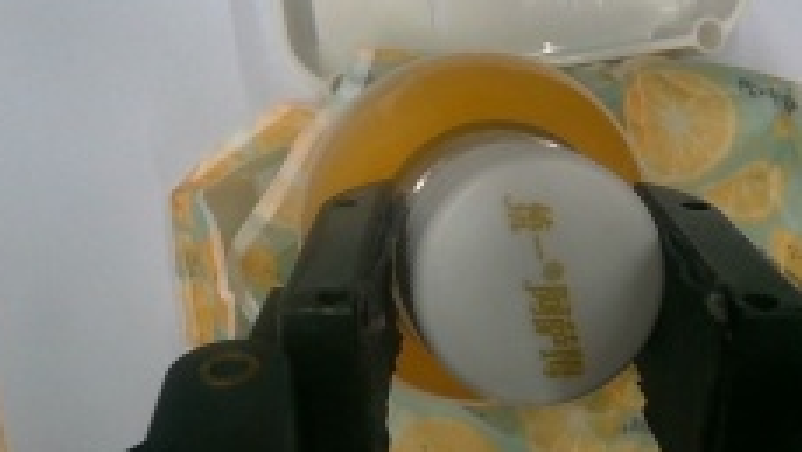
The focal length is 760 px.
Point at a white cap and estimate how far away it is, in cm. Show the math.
Pixel: (534, 292)
Opposite edges: (532, 138), (532, 401)
Size in the image = 401 - 138 = 263 px
Real size ≈ 3.1 cm
Distance from the camera = focal length * real size / size in the image = 760 * 3.1 / 263 = 9.0 cm
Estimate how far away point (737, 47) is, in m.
0.373
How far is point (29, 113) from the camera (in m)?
0.316
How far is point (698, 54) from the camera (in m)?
0.339
